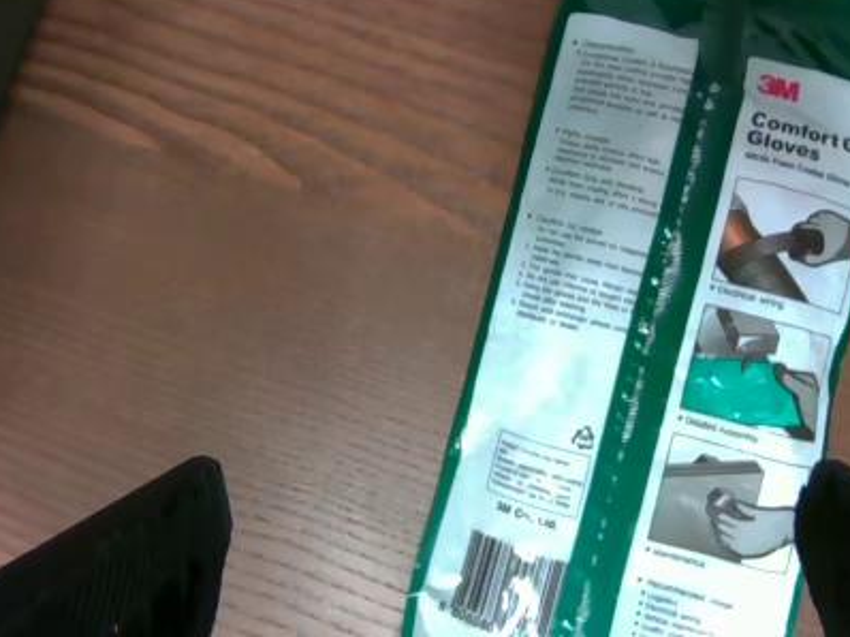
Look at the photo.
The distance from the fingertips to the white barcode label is 17.4 centimeters.
